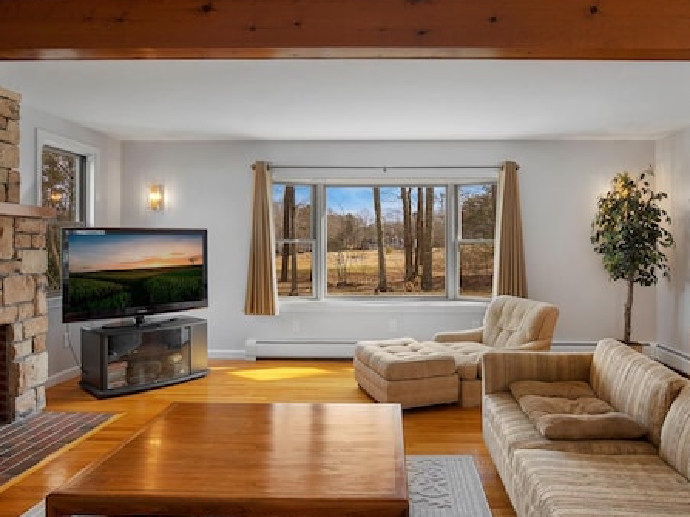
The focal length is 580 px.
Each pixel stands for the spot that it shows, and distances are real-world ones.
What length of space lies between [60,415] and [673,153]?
578 cm

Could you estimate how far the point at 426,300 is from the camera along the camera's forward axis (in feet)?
20.9

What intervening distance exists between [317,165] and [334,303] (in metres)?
1.49

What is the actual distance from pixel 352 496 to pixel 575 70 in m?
2.85

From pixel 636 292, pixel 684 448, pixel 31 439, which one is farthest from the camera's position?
pixel 636 292

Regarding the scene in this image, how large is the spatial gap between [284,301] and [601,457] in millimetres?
4354

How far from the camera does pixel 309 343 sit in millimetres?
6244

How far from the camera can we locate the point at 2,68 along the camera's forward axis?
376 cm

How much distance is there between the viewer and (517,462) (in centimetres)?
246

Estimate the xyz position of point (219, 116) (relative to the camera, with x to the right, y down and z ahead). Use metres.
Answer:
(-1.07, -1.23, 5.03)

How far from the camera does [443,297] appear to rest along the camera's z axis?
6393 mm

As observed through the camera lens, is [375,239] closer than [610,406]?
No

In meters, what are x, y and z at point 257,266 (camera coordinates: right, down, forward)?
(-0.90, 0.07, 6.07)

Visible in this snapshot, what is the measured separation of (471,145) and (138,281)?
3.56 m

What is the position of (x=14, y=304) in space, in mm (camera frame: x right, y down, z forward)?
(-2297, 317, 4203)

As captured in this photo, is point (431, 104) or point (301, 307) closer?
point (431, 104)

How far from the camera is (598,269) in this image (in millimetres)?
5963

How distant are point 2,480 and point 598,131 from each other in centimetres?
539

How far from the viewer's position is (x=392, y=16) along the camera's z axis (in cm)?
234

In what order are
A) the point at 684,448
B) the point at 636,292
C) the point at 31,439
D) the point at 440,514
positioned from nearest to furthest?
the point at 684,448, the point at 440,514, the point at 31,439, the point at 636,292

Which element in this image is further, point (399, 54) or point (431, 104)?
point (431, 104)

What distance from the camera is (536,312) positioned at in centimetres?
448

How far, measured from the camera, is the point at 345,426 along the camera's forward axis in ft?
9.50
